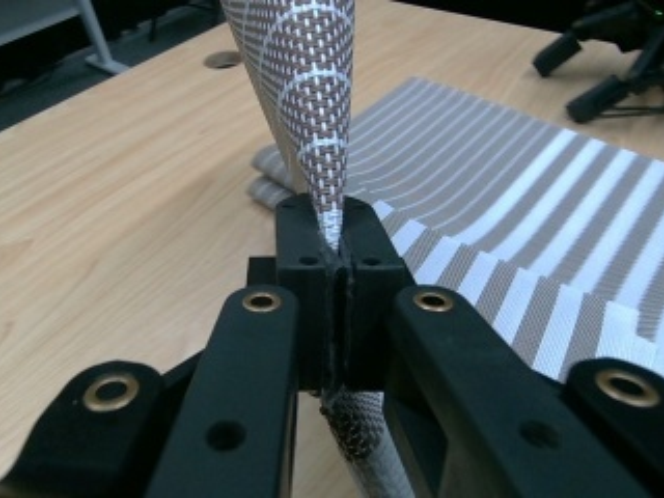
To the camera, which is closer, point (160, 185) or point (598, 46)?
point (160, 185)

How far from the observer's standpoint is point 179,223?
32.7 centimetres

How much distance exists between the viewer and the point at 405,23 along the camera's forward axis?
547mm

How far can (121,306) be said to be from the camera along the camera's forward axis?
0.278m

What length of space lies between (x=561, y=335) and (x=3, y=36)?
6.364ft

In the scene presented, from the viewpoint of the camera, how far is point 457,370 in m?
0.064

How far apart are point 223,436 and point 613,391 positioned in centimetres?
5.2

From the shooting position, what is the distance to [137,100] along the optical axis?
1.478ft

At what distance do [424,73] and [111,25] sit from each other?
2.016m

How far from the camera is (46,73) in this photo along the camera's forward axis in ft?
6.055

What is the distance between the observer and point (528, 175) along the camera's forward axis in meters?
0.351

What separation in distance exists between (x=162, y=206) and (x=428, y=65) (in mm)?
310

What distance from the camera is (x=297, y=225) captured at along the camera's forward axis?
103mm

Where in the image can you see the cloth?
(310, 94)

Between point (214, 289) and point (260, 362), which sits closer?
point (260, 362)

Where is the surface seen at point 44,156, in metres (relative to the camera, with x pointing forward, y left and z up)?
(0.391, 0.265, 0.085)

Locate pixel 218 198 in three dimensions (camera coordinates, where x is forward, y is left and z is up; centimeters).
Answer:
(34.4, 8.8, 3.9)

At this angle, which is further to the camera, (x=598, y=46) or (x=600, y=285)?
(x=598, y=46)
